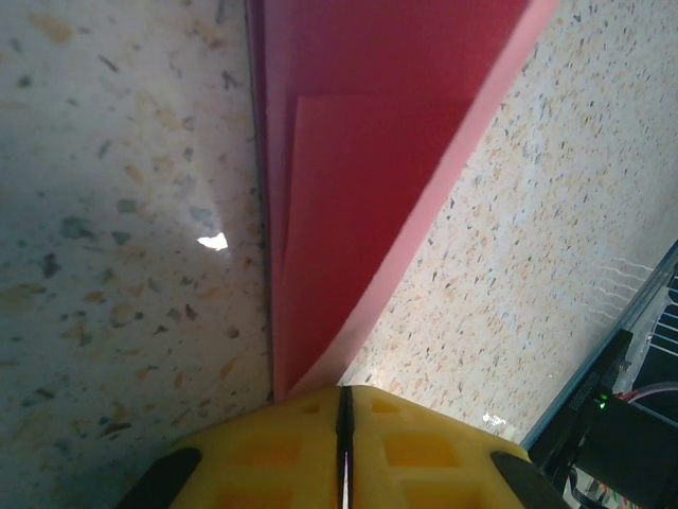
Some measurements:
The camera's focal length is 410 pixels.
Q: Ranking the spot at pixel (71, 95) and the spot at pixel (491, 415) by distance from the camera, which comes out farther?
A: Measured from the camera, the farther of the spot at pixel (71, 95) and the spot at pixel (491, 415) is the spot at pixel (491, 415).
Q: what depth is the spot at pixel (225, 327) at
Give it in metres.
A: Seen from the camera, the spot at pixel (225, 327) lies at a depth of 0.066m.
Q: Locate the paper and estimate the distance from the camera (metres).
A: (360, 212), 0.064m
